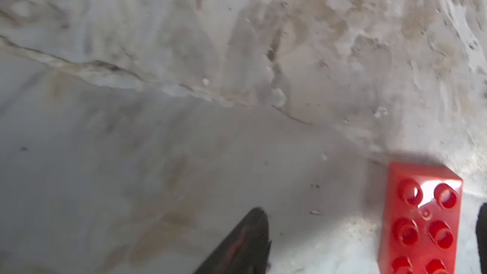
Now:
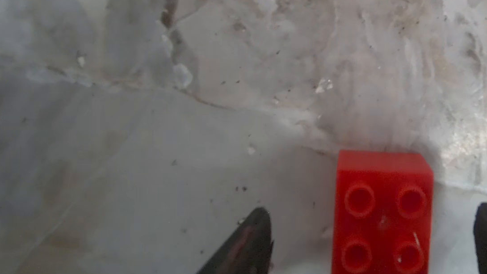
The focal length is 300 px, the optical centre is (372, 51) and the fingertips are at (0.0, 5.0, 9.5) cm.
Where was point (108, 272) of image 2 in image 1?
[208, 245]
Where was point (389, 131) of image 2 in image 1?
[426, 149]
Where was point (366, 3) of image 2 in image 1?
[414, 54]
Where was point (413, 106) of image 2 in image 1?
[444, 131]
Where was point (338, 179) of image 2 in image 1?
[390, 181]
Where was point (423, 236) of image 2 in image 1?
[454, 225]
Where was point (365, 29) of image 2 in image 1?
[412, 72]
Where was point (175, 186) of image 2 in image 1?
[266, 181]
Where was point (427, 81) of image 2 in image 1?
[455, 114]
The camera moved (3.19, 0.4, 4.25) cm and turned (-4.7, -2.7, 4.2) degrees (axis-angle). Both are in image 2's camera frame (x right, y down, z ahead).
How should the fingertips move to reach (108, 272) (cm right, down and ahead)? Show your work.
Match in image 1: (208, 245)
Lens distortion: small
With the camera's turn undone = (208, 245) rotated by (4.7, 2.7, -4.2) degrees = (246, 218)
Shift in x = 246 − 108 = 138 px
Pixels from centre = 246 − 372 = -126 px
Depth = (focal length × move right − pixels from centre × move ahead) / shift = (300 × 3.19 − (-126) × 4.25) / 138 = (957 − (-535.5)) / 138 = 1492.5 / 138 = 10.8 cm
Right of the camera ≈ -9.5 cm
Down from the camera ≈ 7.5 cm
Offset = (right, down, depth) − fingertips = (-9.5, 7.5, 10.8) − (0.0, 5.0, 9.5) = (-9.5, 2.5, 1.3) cm
If I closed now, would that point be between the fingertips? no
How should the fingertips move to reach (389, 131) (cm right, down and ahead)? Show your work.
Match in image 1: (426, 149)
Lens distortion: small
With the camera's turn undone = (426, 149) rotated by (4.7, 2.7, -4.2) degrees = (445, 119)
Shift in x = 445 − 389 = 56 px
Pixels from centre = 445 − 372 = 73 px
Depth = (focal length × move right − pixels from centre × move ahead) / shift = (300 × 3.19 − 73 × 4.25) / 56 = (957 − 310.25) / 56 = 646.75 / 56 = 11.5 cm
Right of the camera ≈ 0.7 cm
Down from the camera ≈ 2.9 cm
Offset = (right, down, depth) − fingertips = (0.7, 2.9, 11.5) − (0.0, 5.0, 9.5) = (0.7, -2.1, 2.0) cm
If I closed now, would that point be between the fingertips? no
